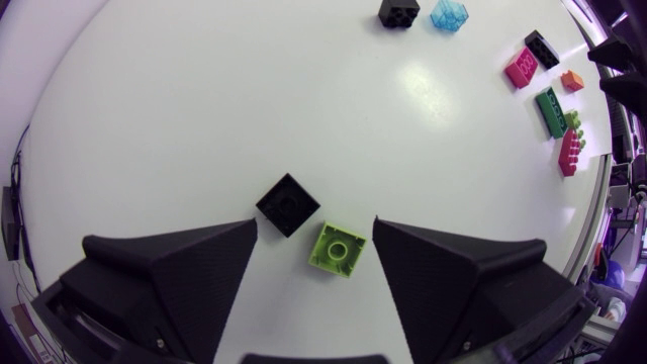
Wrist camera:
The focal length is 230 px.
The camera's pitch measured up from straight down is 3°.
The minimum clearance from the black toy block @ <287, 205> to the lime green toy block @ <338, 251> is 14 millimetres.
